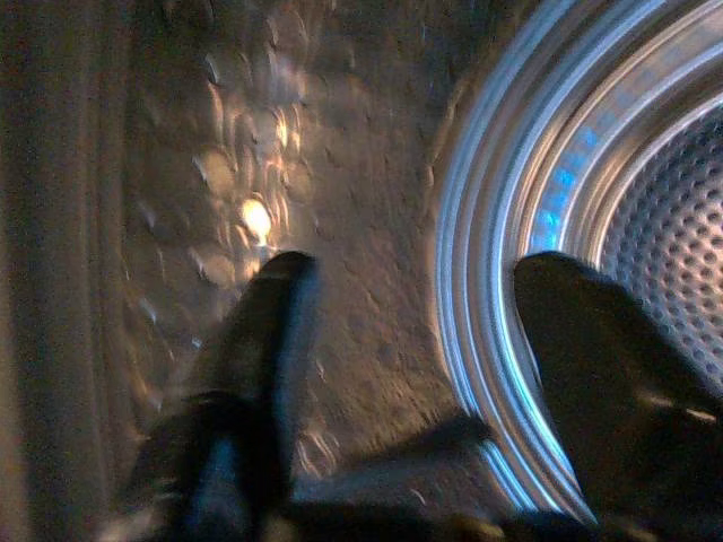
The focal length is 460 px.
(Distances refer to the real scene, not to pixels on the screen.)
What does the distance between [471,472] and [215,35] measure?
415mm

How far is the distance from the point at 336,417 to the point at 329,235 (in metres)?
0.162

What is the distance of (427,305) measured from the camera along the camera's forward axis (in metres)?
0.451

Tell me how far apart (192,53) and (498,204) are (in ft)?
0.973

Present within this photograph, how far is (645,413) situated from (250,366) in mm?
53

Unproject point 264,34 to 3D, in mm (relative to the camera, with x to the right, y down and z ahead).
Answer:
(-66, -160, 313)

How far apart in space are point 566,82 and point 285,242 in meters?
0.283

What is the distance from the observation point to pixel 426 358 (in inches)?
17.52

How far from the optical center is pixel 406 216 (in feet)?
1.441

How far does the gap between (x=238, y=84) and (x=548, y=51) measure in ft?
0.864

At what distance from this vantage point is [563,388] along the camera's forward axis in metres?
0.079

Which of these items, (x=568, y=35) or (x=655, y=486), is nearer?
(x=655, y=486)

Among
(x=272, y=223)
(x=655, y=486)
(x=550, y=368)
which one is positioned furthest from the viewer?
(x=272, y=223)

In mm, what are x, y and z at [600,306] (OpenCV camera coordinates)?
(38, 7, 73)

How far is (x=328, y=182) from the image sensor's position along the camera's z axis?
39.3cm

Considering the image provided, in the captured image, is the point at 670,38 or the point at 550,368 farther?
the point at 670,38

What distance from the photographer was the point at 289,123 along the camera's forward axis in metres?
0.358

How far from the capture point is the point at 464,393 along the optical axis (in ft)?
1.453

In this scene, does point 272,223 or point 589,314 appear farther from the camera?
point 272,223

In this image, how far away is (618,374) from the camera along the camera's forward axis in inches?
2.52

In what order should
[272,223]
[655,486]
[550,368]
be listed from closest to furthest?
1. [655,486]
2. [550,368]
3. [272,223]

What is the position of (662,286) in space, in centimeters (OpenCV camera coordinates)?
(28.1, 1.9, 42.2)

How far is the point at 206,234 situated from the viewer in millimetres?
315
